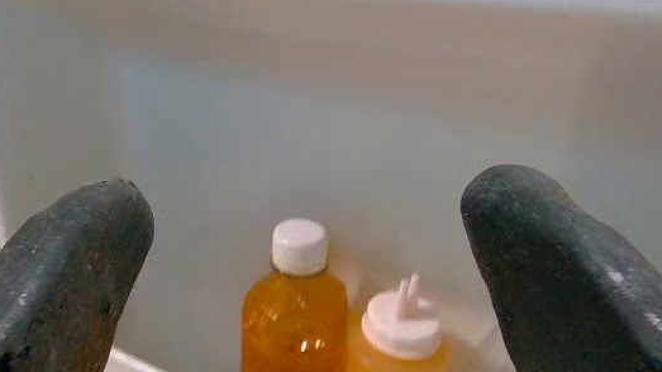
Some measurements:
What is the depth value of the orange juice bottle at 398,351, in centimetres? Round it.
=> 24 cm
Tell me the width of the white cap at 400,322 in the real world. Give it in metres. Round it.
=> 0.03 m
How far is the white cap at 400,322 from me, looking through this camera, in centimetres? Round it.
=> 24 cm
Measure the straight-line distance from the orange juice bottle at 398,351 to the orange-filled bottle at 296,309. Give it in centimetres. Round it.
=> 5 cm
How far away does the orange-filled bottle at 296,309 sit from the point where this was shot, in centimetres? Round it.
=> 26 cm
